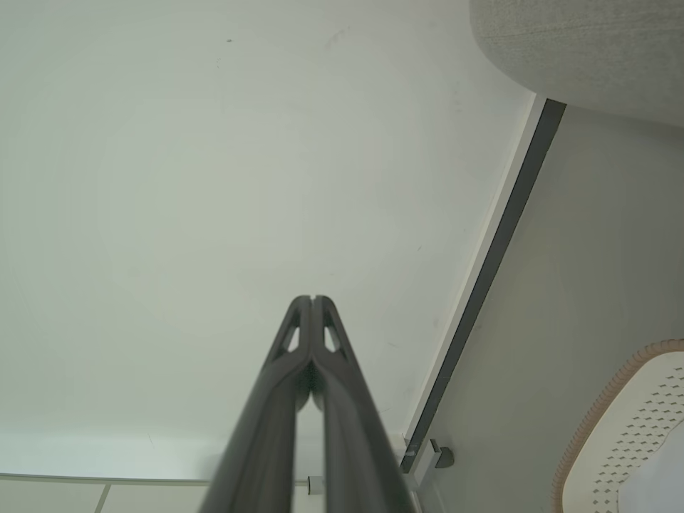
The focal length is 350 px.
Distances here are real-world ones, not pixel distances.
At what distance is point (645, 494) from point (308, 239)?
2.099 feet

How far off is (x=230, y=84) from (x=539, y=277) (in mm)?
666

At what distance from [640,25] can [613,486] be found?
50.3 cm

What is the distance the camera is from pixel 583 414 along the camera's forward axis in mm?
567

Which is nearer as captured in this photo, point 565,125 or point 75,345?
point 565,125

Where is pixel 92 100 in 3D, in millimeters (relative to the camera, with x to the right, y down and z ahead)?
(-412, -260, 558)

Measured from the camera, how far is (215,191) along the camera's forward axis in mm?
659

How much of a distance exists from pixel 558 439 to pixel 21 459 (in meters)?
1.473

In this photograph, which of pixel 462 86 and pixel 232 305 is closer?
pixel 462 86

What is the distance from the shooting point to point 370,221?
730mm

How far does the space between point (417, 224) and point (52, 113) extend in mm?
693

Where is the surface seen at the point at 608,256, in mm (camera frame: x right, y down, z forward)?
(414, 1, 559)

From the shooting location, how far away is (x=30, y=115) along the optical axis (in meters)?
0.550

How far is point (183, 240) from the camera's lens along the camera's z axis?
27.36 inches

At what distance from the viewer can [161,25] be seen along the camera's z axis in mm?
528

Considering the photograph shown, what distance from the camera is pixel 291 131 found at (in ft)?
2.060

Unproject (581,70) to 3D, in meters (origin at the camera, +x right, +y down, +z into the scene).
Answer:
(0.172, -0.134, 0.266)

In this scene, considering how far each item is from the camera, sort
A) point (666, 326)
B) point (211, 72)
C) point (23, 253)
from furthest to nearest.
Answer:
point (23, 253) > point (211, 72) > point (666, 326)

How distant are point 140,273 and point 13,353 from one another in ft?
1.382

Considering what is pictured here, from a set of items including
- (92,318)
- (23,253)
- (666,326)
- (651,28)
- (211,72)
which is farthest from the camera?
(92,318)

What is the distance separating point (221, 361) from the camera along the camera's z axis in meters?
0.856

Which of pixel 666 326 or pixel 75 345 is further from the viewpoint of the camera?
pixel 75 345

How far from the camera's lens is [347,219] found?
0.720 m
